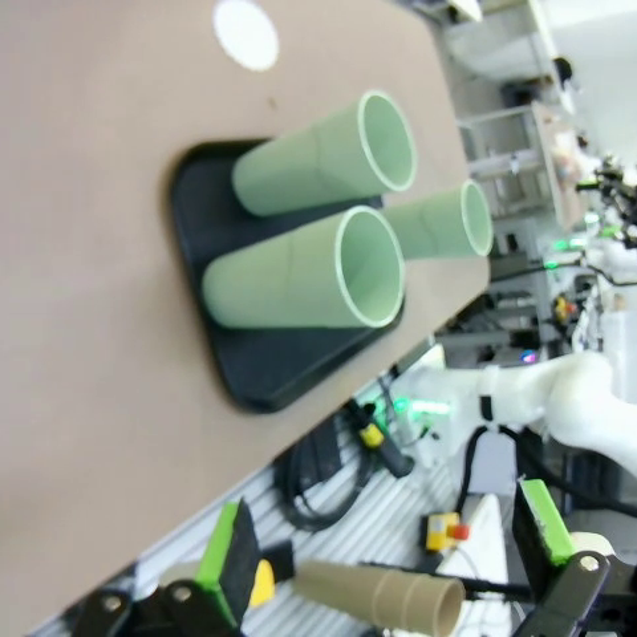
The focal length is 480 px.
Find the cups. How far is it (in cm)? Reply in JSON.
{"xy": [309, 272], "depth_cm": 32.1}
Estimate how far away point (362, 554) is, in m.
0.822
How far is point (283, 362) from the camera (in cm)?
48.8
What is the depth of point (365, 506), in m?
0.840
